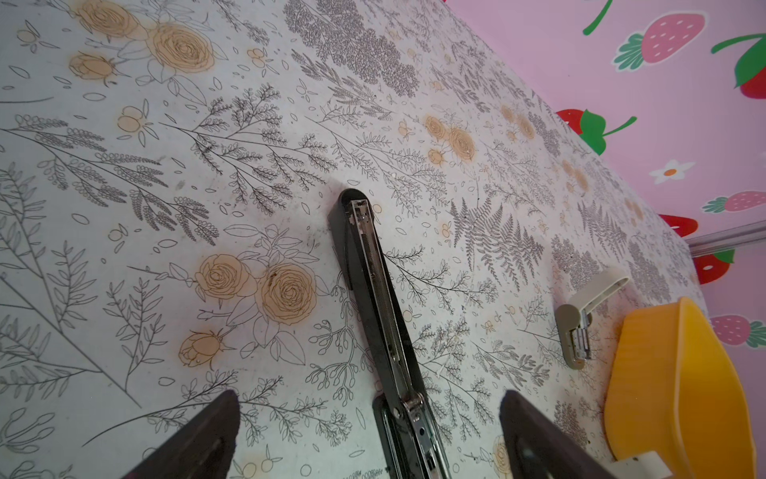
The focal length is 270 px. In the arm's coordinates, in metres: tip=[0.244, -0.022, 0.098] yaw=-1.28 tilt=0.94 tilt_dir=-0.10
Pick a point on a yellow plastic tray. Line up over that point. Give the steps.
Yellow plastic tray: pixel (676, 406)
Where the gripper would land: (302, 388)
Offset right in the picture ≈ 0.344 m
Offset up in the picture ≈ -0.025 m
Picture right, in the arm's axes = (cos(yaw), sin(yaw)) = (cos(-1.28), sin(-1.28)) = (0.287, -0.958)
Picture up, in the arm's axes = (-sin(yaw), cos(yaw)) = (0.958, 0.287)
Move = offset right · picture right + offset up · picture up = 0.344 · (0.287, -0.958) + (-0.025) · (0.958, 0.287) = (0.075, -0.337) m
Goal = tip + move = (0.244, -0.022) + (0.075, -0.337) = (0.319, -0.359) m
Length of the move = √(0.075² + (-0.337)²) = 0.345 m
Lined up to begin with (within 0.02 m)? 0.345 ≥ 0.02, so no
